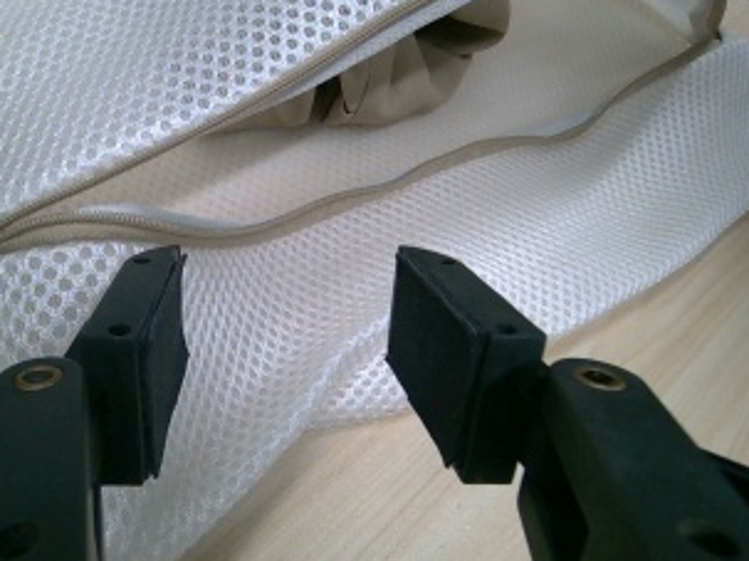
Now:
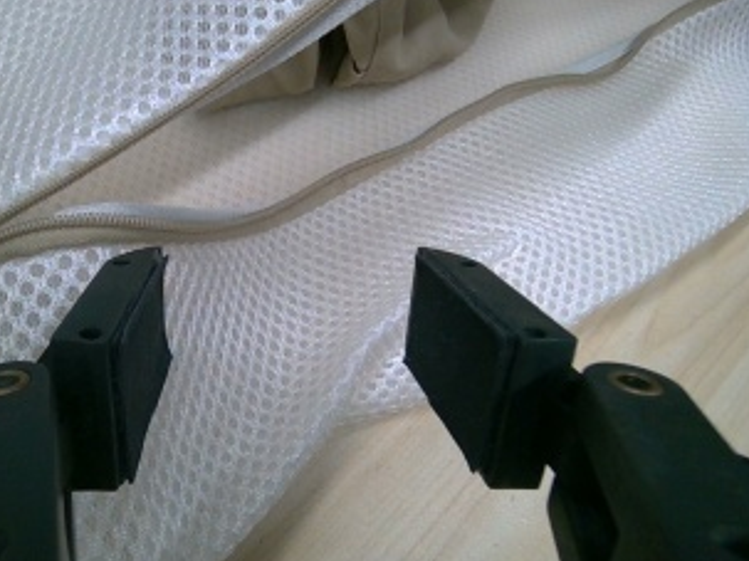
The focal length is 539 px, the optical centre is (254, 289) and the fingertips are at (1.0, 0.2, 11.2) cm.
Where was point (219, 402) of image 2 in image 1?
[207, 393]
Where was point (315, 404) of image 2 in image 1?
[292, 401]
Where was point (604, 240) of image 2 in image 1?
[550, 286]
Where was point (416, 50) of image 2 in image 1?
[400, 99]
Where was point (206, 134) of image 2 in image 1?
[206, 155]
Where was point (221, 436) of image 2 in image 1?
[207, 423]
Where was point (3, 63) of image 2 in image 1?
[35, 72]
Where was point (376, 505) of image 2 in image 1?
[338, 504]
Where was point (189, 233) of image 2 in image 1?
[193, 238]
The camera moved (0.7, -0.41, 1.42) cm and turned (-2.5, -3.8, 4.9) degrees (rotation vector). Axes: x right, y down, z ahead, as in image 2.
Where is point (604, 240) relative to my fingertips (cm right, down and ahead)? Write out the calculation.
Same point in image 1: (550, 286)
Lens distortion: small
Corrected for the turn = (550, 286) rotated by (2.5, 3.8, -4.9) degrees = (597, 234)
Shift in x = 597 - 604 = -7 px, too small to triangulate
Depth ~ 17.4 cm
Right of the camera = (x - centre x) * depth / focal length = (604 - 254) * 17.4 / 539 = 11.3 cm
Down from the camera = (y - centre y) * depth / focal length = (240 - 289) * 17.4 / 539 = -1.6 cm
Offset = (right, down, depth) - fingertips = (11.3, -1.6, 17.4) - (1.0, 0.2, 11.2) = (10.3, -1.8, 6.2) cm
If I closed now, would that point be between the fingertips? no
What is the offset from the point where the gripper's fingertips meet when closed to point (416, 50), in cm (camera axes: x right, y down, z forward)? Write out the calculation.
Same point in image 1: (400, 99)
Lens distortion: small
Corrected for the turn = (400, 99) rotated by (2.5, 3.8, -4.9) degrees = (423, 54)
Shift in x = 423 - 416 = 7 px, too small to triangulate
Depth ~ 19.0 cm
Right of the camera = (x - centre x) * depth / focal length = (416 - 254) * 19.0 / 539 = 5.7 cm
Down from the camera = (y - centre y) * depth / focal length = (50 - 289) * 19.0 / 539 = -8.4 cm
Offset = (right, down, depth) - fingertips = (5.7, -8.4, 19.0) - (1.0, 0.2, 11.2) = (4.7, -8.6, 7.8) cm
If I closed now, would that point be between the fingertips? no
